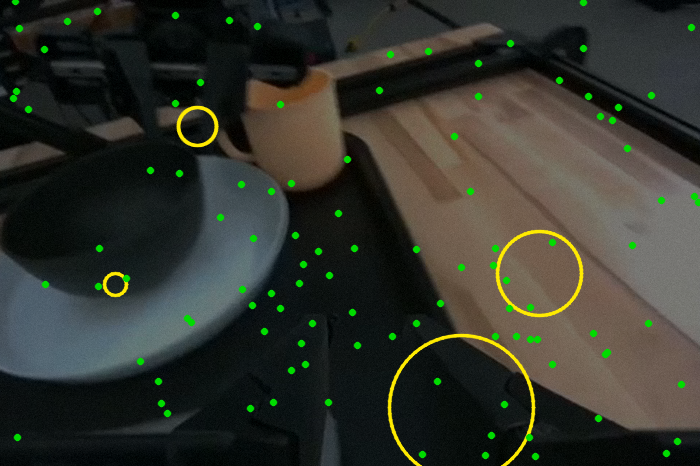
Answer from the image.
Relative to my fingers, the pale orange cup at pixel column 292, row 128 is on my left.
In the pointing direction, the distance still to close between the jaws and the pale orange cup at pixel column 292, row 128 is 31.2 cm.
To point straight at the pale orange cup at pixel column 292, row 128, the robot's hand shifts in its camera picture up.
